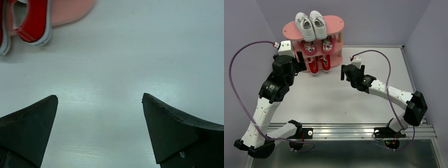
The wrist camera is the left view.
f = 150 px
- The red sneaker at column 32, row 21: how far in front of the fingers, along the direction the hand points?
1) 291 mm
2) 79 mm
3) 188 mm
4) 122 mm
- 3) 188 mm
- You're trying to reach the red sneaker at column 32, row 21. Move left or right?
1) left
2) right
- 1) left
